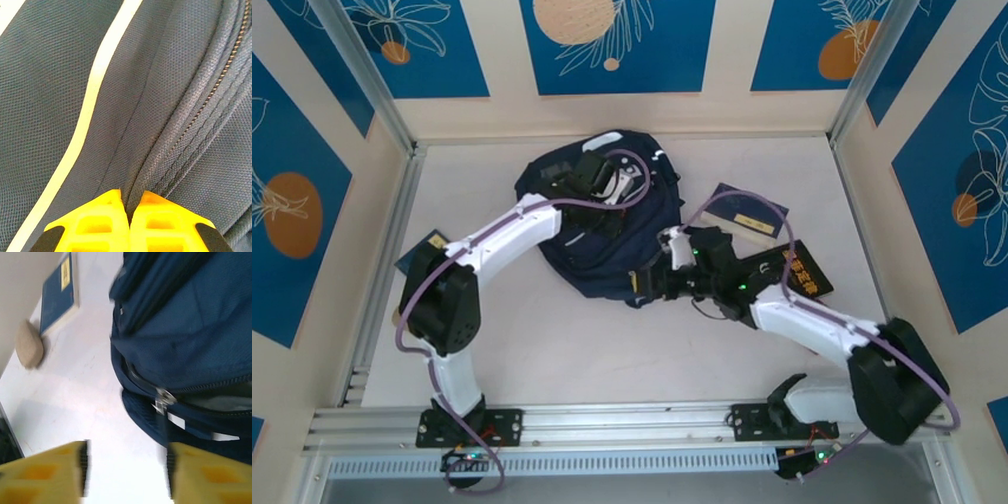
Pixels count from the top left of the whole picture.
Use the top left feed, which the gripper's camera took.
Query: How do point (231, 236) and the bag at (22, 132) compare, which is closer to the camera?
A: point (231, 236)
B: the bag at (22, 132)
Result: A
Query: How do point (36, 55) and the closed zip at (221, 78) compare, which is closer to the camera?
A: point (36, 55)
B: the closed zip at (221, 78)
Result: B
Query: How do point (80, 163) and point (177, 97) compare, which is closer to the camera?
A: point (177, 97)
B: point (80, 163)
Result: A
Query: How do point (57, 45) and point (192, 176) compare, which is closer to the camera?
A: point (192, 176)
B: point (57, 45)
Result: A
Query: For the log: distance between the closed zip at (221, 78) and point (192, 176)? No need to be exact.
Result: 2 inches
